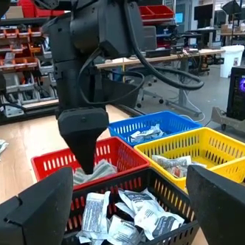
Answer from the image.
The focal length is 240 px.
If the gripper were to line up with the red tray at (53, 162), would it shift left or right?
left
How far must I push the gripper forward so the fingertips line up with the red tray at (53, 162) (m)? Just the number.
0.251
